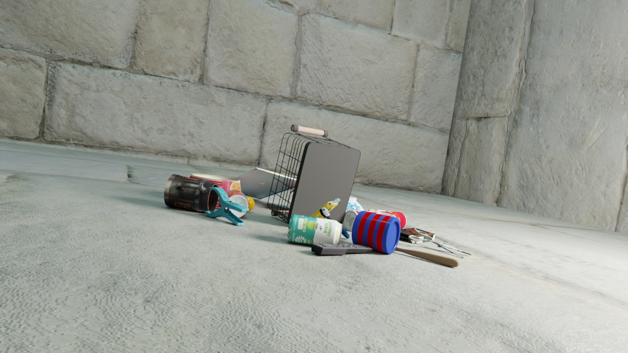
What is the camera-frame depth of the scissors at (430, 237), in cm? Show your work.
Edge pixels: (400, 232), (470, 253)
Physical size across the view ≈ 17.0 cm
Apparent size = √((470 − 400)² + (253 − 232)²) = 73 px
Focal length ≈ 450 px
Distance = focal length × physical size / apparent size = 450 × 17.0 / 73 = 104.8 cm
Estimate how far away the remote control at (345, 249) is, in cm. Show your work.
Edge pixels: (311, 249), (372, 249)
Physical size across the view ≈ 11.5 cm
Apparent size = 372 − 311 = 61 px
Distance = focal length × physical size / apparent size = 450 × 11.5 / 61 = 84.8 cm
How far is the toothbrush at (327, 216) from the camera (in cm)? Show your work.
Edge pixels: (320, 208), (350, 236)
Physical size across the view ≈ 8.5 cm
Apparent size = √((350 − 320)² + (236 − 208)²) = 41 px
Distance = focal length × physical size / apparent size = 450 × 8.5 / 41 = 93.3 cm
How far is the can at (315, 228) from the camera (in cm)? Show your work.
Edge pixels: (288, 227), (341, 234)
Physical size across the view ≈ 10.4 cm
Apparent size = √((341 − 288)² + (234 − 227)²) = 53 px
Distance = focal length × physical size / apparent size = 450 × 10.4 / 53 = 88.3 cm
